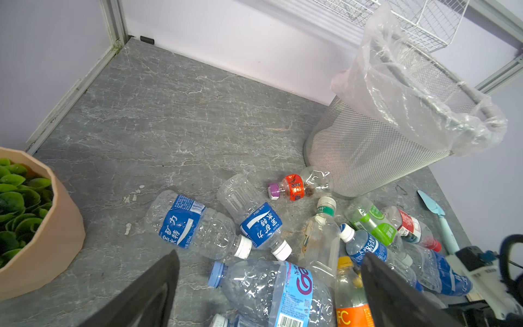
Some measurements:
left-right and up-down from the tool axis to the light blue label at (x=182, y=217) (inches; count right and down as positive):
-4.7, 4.2
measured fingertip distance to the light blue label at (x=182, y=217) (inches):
8.6
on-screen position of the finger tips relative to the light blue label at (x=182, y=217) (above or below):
below
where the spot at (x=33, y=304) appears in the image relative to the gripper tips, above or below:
below
